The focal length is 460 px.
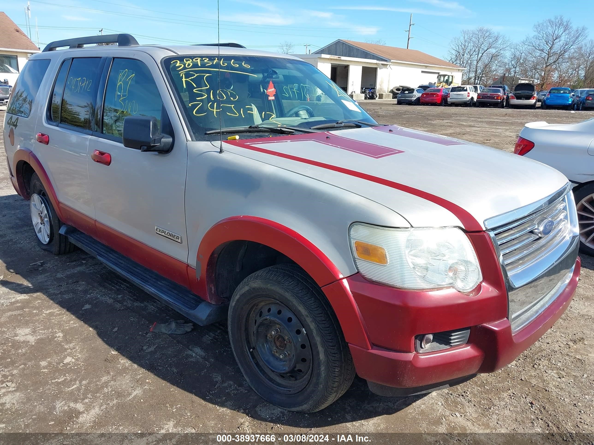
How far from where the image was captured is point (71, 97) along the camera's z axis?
3.99 meters

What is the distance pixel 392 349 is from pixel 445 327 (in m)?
0.24

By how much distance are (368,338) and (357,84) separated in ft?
161

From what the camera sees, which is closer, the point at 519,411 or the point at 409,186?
the point at 409,186

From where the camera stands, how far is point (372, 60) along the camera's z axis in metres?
48.6

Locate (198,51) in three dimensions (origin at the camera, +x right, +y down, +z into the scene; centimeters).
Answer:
(-71, -123, 332)

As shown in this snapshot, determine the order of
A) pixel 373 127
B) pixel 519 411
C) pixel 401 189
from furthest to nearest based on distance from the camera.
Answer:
pixel 373 127
pixel 519 411
pixel 401 189

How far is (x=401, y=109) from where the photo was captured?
3161 centimetres

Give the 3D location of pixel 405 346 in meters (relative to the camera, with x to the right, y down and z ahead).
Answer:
(0.47, 0.53, 1.98)

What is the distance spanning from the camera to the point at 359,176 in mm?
2266

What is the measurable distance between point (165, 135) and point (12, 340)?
190 cm

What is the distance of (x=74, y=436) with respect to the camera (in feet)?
7.89

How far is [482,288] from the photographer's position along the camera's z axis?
202cm

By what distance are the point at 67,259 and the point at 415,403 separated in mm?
3775

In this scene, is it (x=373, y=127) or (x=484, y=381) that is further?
(x=373, y=127)

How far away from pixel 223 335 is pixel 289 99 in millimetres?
1829

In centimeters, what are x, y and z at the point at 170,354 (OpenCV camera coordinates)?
(-86, 90, 314)

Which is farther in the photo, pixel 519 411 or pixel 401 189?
pixel 519 411

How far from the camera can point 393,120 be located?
21.9 metres

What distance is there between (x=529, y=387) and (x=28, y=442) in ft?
9.24

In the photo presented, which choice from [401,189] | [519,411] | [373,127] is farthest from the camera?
[373,127]

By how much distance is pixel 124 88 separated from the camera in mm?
3400

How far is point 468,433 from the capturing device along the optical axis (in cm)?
242
